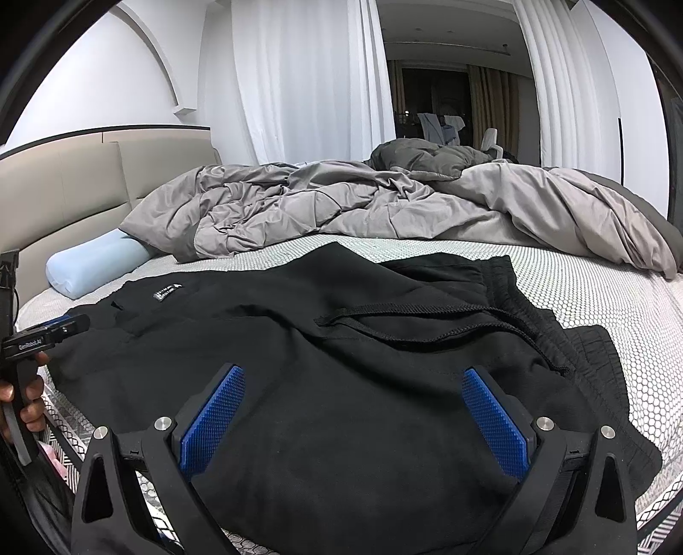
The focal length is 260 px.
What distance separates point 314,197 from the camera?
0.743 meters

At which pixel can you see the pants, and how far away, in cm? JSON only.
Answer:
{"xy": [342, 376], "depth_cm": 17.9}

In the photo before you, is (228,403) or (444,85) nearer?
(228,403)

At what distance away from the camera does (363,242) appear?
2.094 feet

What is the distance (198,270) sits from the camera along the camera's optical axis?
1.925 feet

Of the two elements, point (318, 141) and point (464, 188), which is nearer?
point (464, 188)

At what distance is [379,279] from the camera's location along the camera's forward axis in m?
0.263

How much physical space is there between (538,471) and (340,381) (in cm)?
14.4

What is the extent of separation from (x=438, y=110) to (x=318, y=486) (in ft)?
16.256

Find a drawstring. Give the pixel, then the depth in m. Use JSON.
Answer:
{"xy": [410, 329], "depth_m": 0.181}

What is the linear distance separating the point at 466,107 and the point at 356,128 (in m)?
3.533

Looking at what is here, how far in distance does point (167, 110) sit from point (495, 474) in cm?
236.3

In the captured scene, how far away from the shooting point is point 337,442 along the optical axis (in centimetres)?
13.2

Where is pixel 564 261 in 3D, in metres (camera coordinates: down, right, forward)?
(-0.068, 0.472, 0.423)

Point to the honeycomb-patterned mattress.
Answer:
[598,290]

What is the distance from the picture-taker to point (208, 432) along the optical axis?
0.071 m

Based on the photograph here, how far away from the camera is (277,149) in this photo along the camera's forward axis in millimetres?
1756

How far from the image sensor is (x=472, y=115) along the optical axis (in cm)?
349.3

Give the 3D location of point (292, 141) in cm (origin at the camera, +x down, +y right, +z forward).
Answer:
(-117.5, -44.7, 174.6)

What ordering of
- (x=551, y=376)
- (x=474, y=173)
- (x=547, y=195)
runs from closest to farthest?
(x=551, y=376) < (x=547, y=195) < (x=474, y=173)
